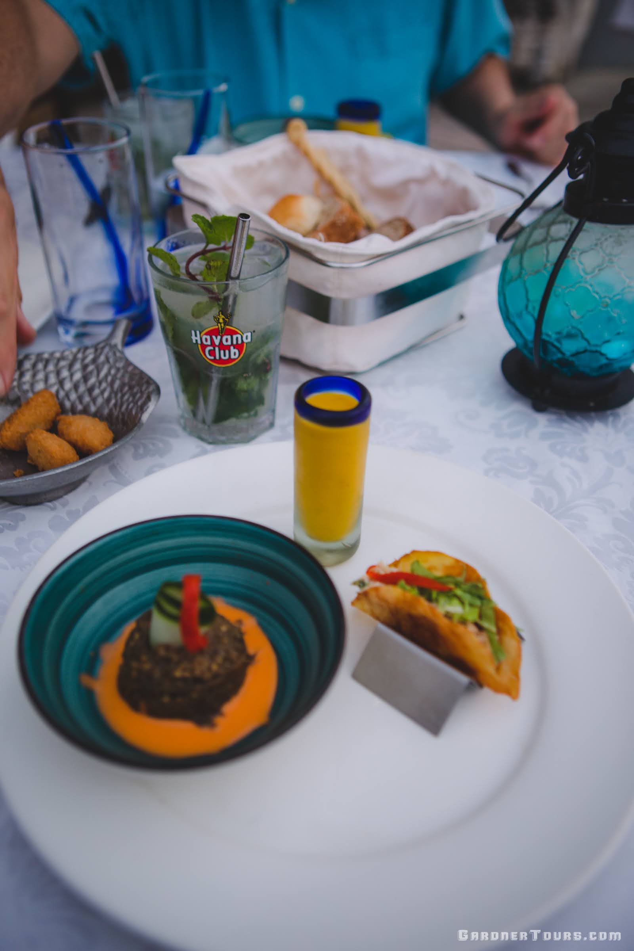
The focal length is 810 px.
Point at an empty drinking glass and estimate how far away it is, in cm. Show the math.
Location: (88, 226)
Endpoints: (69, 119), (105, 336)
Apparent size = sqrt((105 - 69)^2 + (336 - 119)^2) = 220 px
Physical size ≈ 15.7 cm
Distance from the camera = focal length * physical size / apparent size = 810 * 15.7 / 220 = 57.8 cm
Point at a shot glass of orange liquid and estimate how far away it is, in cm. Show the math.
Location: (330, 465)
Endpoints: (328, 564), (334, 378)
Apparent size = sqrt((334 - 328)^2 + (564 - 378)^2) = 186 px
Physical size ≈ 9.4 cm
Distance from the camera = focal length * physical size / apparent size = 810 * 9.4 / 186 = 40.9 cm
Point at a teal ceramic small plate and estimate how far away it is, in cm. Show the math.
Location: (132, 590)
Endpoints: (18, 647), (337, 595)
Apparent size = sqrt((337 - 18)^2 + (647 - 595)^2) = 323 px
Physical size ≈ 15.0 cm
Distance from the camera = focal length * physical size / apparent size = 810 * 15.0 / 323 = 37.6 cm
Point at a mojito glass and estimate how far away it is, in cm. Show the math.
Location: (222, 337)
Endpoints: (199, 232), (230, 441)
Apparent size = sqrt((230 - 199)^2 + (441 - 232)^2) = 211 px
Physical size ≈ 12.7 cm
Distance from the camera = focal length * physical size / apparent size = 810 * 12.7 / 211 = 48.8 cm
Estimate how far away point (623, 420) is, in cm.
55.3
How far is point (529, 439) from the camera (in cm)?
53.4
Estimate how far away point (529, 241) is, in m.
0.525
